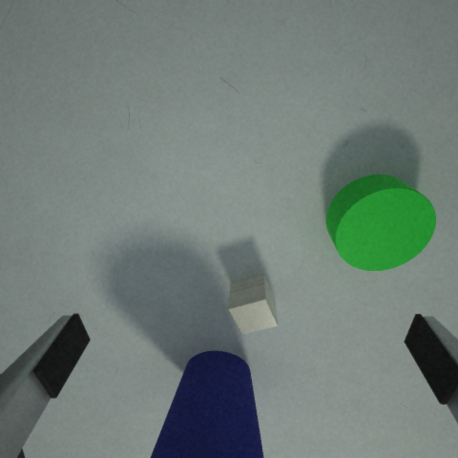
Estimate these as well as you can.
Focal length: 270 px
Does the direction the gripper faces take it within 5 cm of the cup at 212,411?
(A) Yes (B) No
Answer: (B) No
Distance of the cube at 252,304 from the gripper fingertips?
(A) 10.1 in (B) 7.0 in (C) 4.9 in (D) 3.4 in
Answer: (D) 3.4 in
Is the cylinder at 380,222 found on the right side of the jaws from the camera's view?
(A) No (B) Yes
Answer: (B) Yes
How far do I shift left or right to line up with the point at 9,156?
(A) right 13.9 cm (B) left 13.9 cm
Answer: (B) left 13.9 cm
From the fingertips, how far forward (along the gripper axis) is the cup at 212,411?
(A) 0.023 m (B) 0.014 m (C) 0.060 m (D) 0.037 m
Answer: (D) 0.037 m
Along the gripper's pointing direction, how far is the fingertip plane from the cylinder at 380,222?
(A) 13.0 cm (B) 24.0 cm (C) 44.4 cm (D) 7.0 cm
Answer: (D) 7.0 cm
